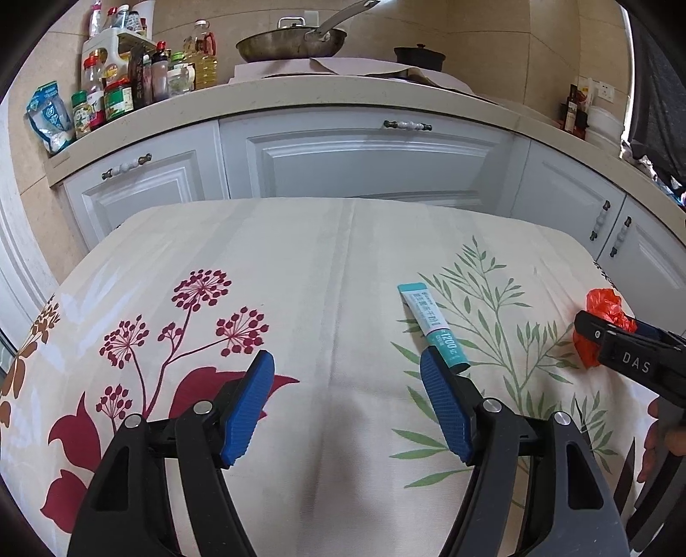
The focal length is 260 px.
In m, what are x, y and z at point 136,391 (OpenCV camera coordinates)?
(-0.144, 0.071, 0.126)

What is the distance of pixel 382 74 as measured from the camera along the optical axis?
430mm

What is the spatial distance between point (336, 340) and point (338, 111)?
46.5cm

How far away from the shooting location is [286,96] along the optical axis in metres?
0.373

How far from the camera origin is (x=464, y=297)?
20.3 centimetres

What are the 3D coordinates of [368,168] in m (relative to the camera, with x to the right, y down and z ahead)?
(0.048, -0.268, 0.545)

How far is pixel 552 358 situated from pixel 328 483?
0.183m

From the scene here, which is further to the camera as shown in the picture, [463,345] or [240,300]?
[240,300]

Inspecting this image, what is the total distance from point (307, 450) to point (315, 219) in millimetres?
238

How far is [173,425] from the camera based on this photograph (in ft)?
0.219

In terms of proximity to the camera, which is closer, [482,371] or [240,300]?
[482,371]

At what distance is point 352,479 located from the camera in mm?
105

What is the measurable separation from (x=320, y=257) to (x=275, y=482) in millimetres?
185

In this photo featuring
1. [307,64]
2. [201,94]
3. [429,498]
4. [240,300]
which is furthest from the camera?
[307,64]

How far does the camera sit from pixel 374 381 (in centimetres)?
14.8

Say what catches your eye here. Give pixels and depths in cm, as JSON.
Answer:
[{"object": "tube", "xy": [430, 326], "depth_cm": 16.8}, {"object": "counter", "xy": [343, 91], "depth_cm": 39.8}]

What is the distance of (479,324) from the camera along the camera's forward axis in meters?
0.182

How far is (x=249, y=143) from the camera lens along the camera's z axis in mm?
424
